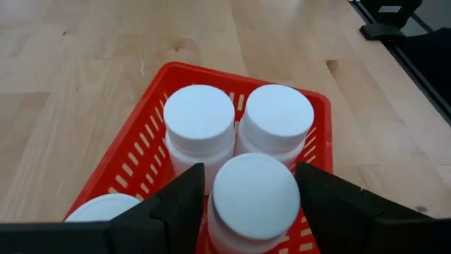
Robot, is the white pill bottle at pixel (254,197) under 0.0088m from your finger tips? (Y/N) N.
